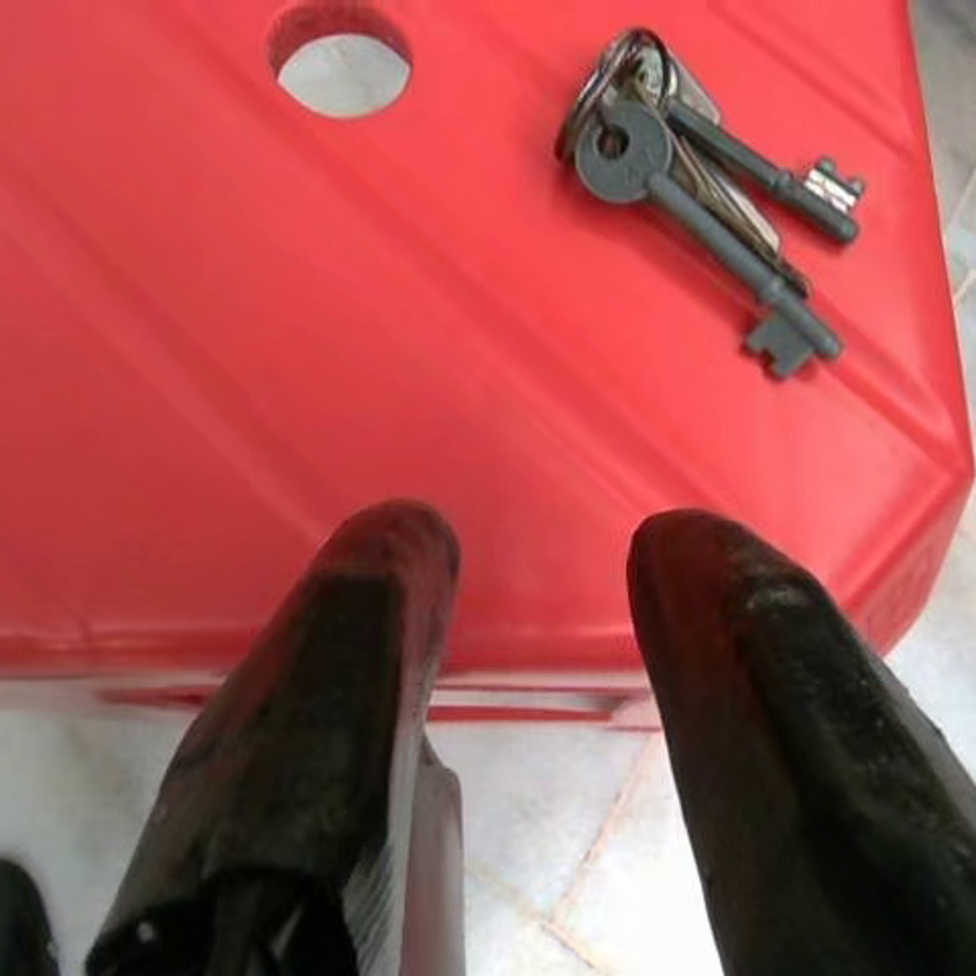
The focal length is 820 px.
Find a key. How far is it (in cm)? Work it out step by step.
Location: (625, 147)
Opposite edges: (592, 120), (830, 359)
Span in the image = √((830 − 592)² + (359 − 120)²) = 337 px
Actual span ≈ 6.9 cm
Distance = focal length × actual span ÷ span in the image = 820 × 6.9 ÷ 337 = 16.8 cm
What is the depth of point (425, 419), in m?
0.166
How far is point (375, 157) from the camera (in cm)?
18.1
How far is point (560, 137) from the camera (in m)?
0.167
